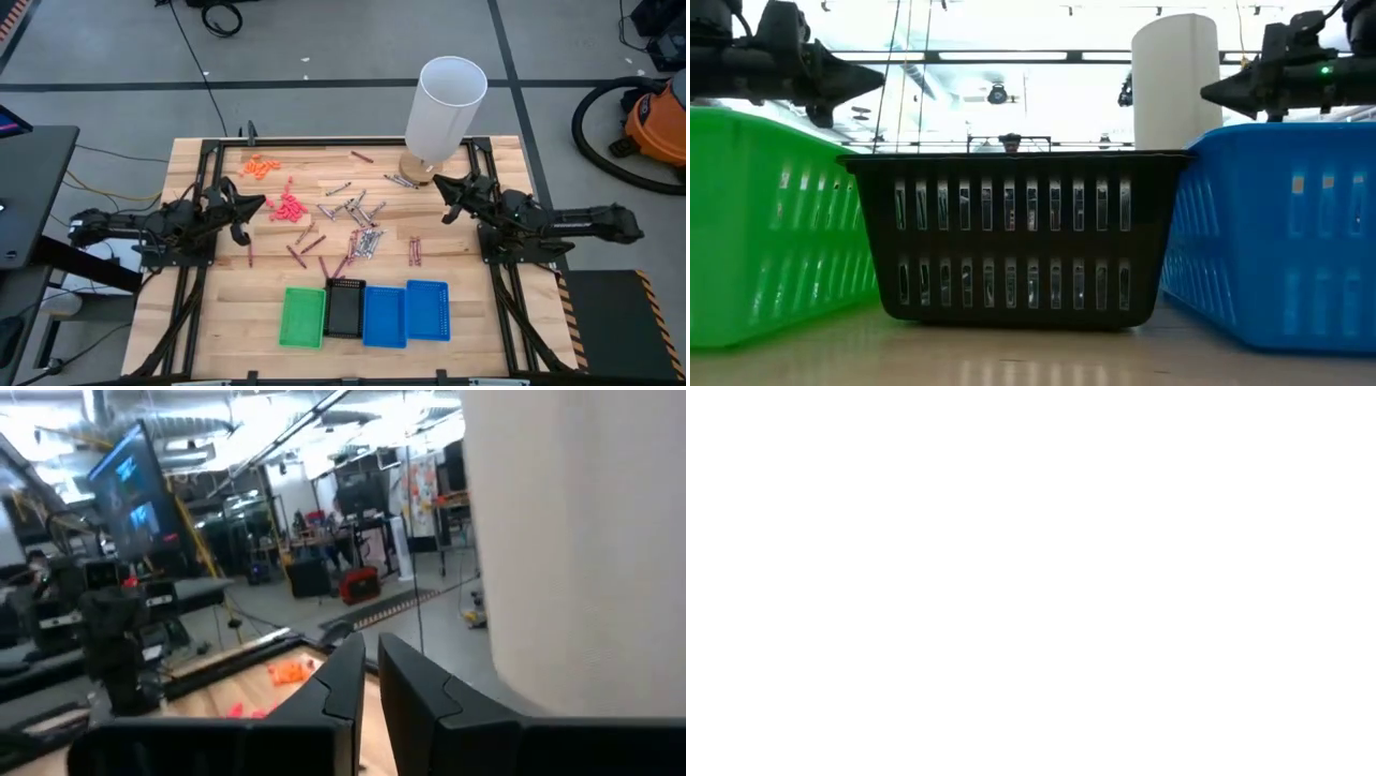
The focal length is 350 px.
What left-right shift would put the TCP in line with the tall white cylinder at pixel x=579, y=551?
78 mm to the right
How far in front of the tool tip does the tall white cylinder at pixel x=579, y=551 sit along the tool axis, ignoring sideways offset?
about 30 mm
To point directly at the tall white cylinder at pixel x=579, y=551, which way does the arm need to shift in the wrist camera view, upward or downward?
up
